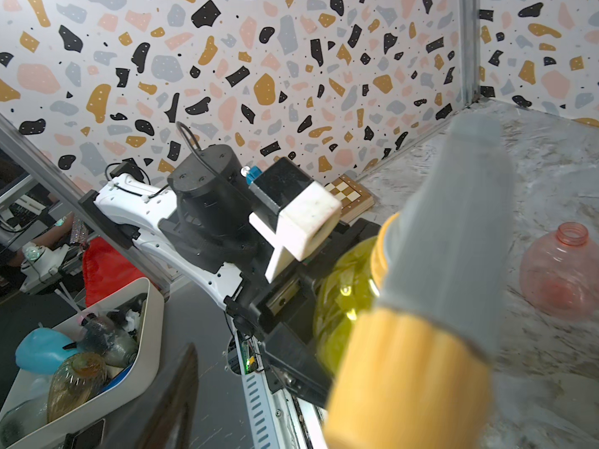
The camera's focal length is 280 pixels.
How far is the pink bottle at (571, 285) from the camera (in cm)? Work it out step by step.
Real size ≈ 12.5 cm
Edges: (538, 239), (591, 312)
Size in the image = sqrt((591 - 538)^2 + (312 - 239)^2) = 90 px
Depth = focal length * real size / size in the image = 280 * 12.5 / 90 = 38.9 cm
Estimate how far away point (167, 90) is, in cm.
60.5
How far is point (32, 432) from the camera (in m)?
0.537
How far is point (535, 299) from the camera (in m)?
0.405
